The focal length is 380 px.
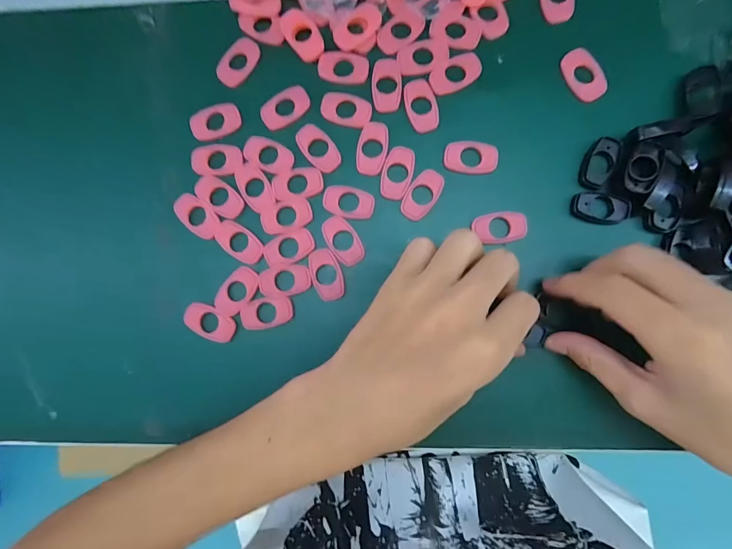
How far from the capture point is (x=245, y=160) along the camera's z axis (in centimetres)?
24.0

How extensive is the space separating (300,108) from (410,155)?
0.248 feet

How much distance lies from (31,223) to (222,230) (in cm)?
42.8

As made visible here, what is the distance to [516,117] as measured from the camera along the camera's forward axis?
0.236m

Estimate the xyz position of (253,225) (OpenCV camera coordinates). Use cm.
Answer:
(-7.2, -3.1, 24.0)

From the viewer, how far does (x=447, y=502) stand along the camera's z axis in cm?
31.3

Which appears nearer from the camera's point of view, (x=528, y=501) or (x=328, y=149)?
(x=328, y=149)

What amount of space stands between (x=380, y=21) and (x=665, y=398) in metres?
0.259

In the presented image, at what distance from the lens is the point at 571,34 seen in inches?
9.22

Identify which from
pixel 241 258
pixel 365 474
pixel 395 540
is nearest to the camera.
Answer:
pixel 241 258

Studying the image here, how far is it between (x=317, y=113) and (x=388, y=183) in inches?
2.51

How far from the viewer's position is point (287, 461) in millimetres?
176

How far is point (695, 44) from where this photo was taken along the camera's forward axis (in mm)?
230

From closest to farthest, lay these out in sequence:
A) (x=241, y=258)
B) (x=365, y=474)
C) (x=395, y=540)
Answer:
(x=241, y=258) → (x=395, y=540) → (x=365, y=474)

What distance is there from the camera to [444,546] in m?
0.290

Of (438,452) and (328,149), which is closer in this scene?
(328,149)

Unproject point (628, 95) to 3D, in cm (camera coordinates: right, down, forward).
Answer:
(15.9, -10.9, 22.8)

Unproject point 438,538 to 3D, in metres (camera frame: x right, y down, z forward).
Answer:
(0.057, 0.207, 0.295)

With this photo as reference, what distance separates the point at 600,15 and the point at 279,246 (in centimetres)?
24.6

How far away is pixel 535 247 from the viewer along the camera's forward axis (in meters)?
0.248

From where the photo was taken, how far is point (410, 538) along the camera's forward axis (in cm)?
30.1

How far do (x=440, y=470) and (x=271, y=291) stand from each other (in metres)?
0.222

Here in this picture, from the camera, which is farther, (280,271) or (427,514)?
(427,514)
